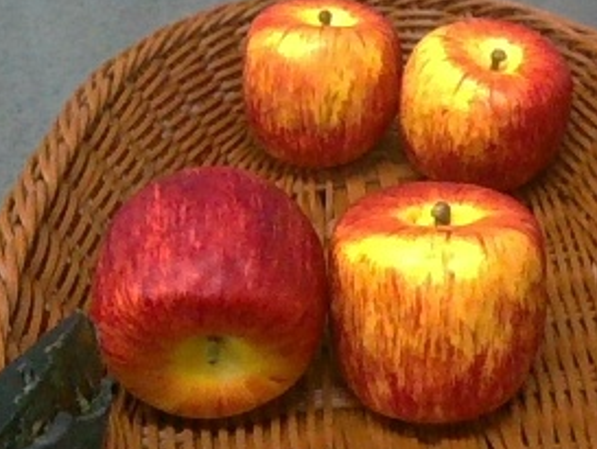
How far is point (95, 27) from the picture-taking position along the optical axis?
57.1 cm

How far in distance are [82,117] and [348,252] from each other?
13.1 centimetres

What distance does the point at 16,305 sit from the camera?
252mm

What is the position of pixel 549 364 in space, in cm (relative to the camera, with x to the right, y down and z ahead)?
(8.4, 4.7, 29.2)

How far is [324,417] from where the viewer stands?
0.916ft

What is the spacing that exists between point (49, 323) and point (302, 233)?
0.257ft

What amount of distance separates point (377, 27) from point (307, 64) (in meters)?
0.04

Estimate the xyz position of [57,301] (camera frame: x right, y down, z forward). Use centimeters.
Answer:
(-7.2, 2.3, 27.4)

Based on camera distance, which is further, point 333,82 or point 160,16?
point 160,16

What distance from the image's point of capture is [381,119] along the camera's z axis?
0.37m

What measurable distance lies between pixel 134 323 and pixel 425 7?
24.6cm

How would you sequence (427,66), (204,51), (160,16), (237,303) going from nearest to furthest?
(237,303), (427,66), (204,51), (160,16)

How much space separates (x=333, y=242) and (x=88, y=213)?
9.8 cm

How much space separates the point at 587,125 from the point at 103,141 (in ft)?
0.65

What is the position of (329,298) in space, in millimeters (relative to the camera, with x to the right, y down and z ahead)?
(10, 22, 266)

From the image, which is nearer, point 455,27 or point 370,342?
point 370,342

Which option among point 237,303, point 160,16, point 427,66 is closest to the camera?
point 237,303

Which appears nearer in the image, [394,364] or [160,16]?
[394,364]

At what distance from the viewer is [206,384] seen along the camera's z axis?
0.26 meters

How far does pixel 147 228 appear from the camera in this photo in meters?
0.25

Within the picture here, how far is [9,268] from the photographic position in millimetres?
258

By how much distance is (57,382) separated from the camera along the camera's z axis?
8.9 centimetres

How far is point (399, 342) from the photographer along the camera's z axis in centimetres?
24.5
